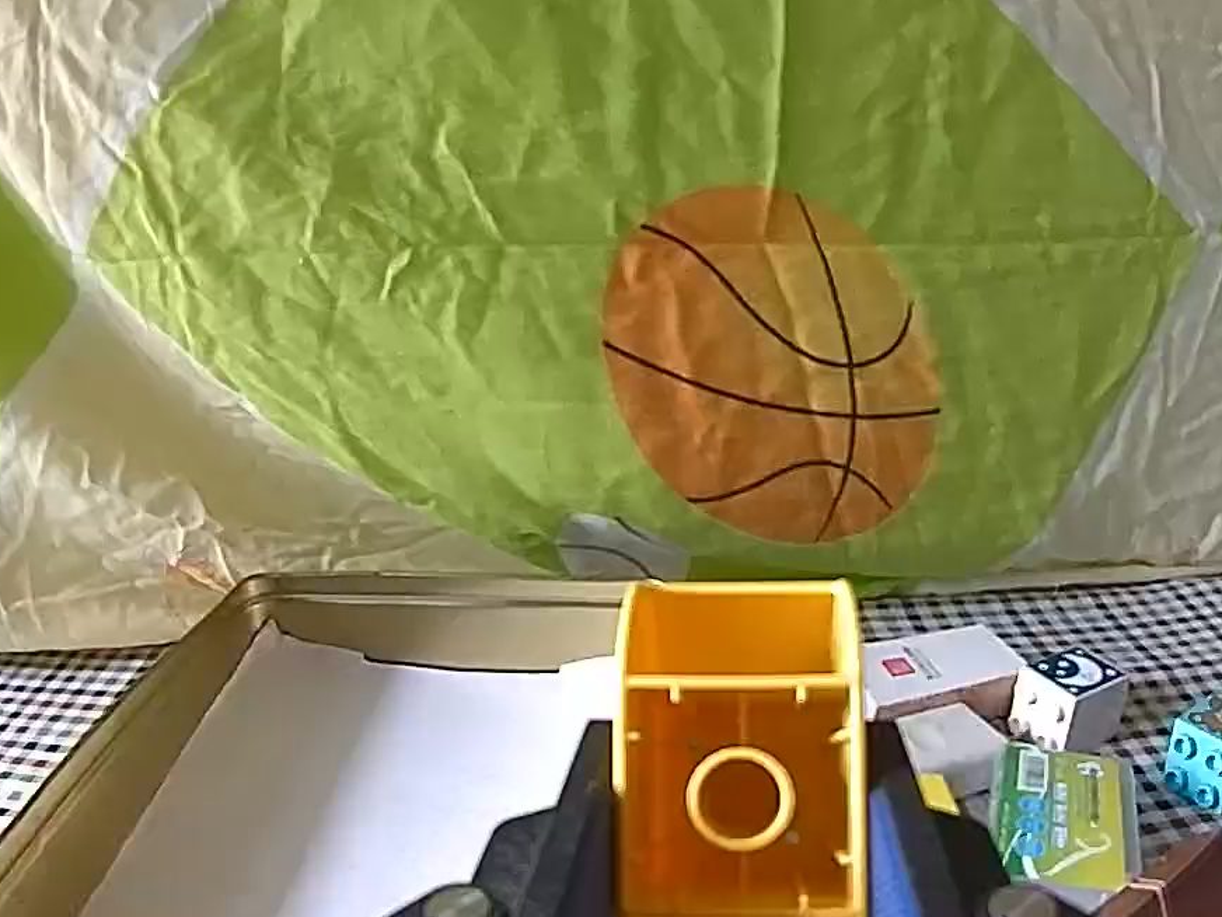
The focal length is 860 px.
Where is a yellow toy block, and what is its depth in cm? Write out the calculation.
Position in the image: (736, 707)
Edges: (617, 792), (863, 792)
Span in the image = 863 − 617 = 246 px
True span ≈ 3.1 cm
Distance from the camera = focal length × true span / span in the image = 860 × 3.1 / 246 = 10.8 cm
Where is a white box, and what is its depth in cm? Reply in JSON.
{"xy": [1071, 694], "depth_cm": 30.9}
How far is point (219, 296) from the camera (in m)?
0.298
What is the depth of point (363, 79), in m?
0.279
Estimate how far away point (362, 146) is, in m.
0.288
